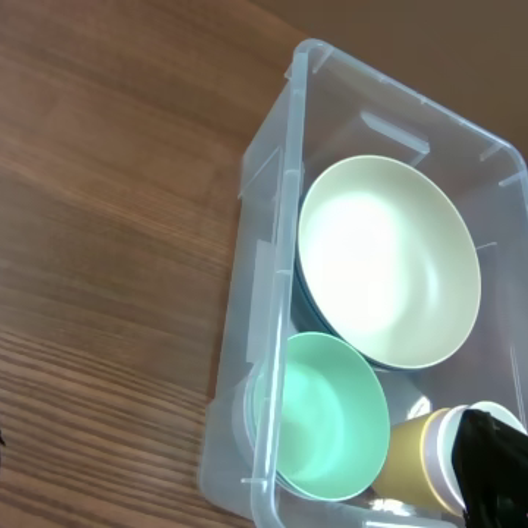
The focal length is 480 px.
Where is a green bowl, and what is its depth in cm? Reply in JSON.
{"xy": [335, 409], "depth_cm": 40.1}
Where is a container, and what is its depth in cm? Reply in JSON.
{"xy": [343, 115], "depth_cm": 46.2}
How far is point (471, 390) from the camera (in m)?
0.458
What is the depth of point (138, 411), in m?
0.361
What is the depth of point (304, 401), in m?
0.399
